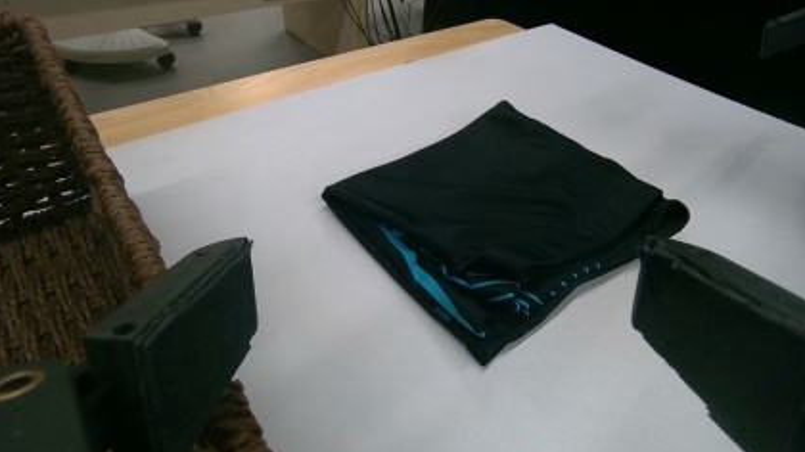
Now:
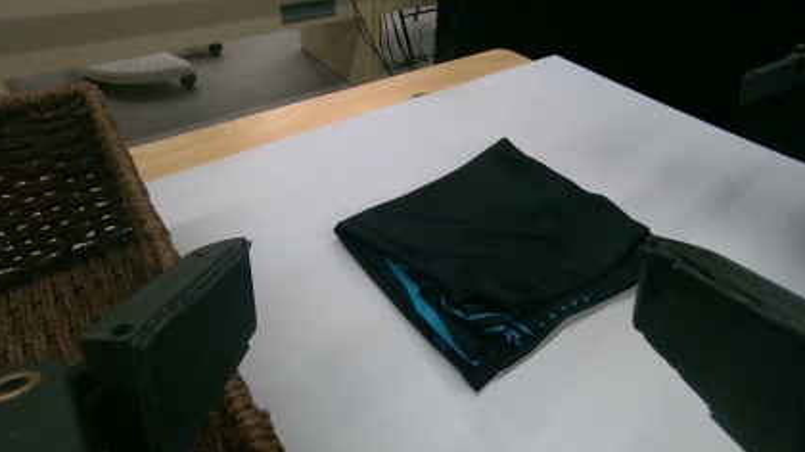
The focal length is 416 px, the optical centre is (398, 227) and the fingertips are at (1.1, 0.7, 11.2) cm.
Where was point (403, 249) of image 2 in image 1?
[399, 214]
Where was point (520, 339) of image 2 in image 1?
[529, 309]
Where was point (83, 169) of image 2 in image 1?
[28, 121]
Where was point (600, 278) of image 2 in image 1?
[613, 244]
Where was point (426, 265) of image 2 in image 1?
[424, 231]
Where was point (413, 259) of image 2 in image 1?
[409, 224]
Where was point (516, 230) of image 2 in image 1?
[521, 194]
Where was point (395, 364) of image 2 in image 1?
[393, 338]
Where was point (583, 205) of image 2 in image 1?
[591, 169]
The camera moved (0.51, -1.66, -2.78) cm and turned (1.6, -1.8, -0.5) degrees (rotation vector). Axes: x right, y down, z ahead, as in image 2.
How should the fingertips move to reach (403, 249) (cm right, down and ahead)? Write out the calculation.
Match in image 1: (399, 214)
Lens distortion: small
With the camera's turn undone = (399, 214) rotated by (-1.6, 1.8, 0.5) degrees = (412, 226)
Shift in y = 226 − 249 = -23 px
Pixels from centre = 226 − 227 = -1 px
Depth = (focal length × move down − pixels from centre × move ahead) ÷ shift = (416 × (-1.66) − (-1) × (-2.78)) ÷ (-23) = (-690.56 − 2.78) ÷ (-23) = -693.34 ÷ (-23) = 30.1 cm
Right of the camera = (x − centre x) × depth ÷ focal length = (403 − 398) × 30.1 ÷ 416 = 0.4 cm
Down from the camera = (y − centre y) × depth ÷ focal length = (249 − 227) × 30.1 ÷ 416 = 1.6 cm
From the fingertips = (right, down, depth) − fingertips = (0.4, 1.6, 30.1) − (1.1, 0.7, 11.2) = (-0.7, 0.9, 18.9) cm
Between the fingers? no
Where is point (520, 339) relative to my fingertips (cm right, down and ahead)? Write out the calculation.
Match in image 1: (529, 309)
Lens distortion: small
With the camera's turn undone = (529, 309) rotated by (-1.6, 1.8, 0.5) degrees = (544, 323)
Shift in x = 544 − 520 = 24 px
Pixels from centre = 544 − 398 = 146 px
Depth = (focal length × move right − pixels from centre × move ahead) ÷ shift = (416 × 0.51 − 146 × (-2.78)) ÷ 24 = (212.16 − (-405.88)) ÷ 24 = 618.04 ÷ 24 = 25.8 cm
Right of the camera = (x − centre x) × depth ÷ focal length = (520 − 398) × 25.8 ÷ 416 = 7.6 cm
Down from the camera = (y − centre y) × depth ÷ focal length = (339 − 227) × 25.8 ÷ 416 = 6.9 cm
From the fingertips = (right, down, depth) − fingertips = (7.6, 6.9, 25.8) − (1.1, 0.7, 11.2) = (6.5, 6.2, 14.6) cm
Between the fingers? no
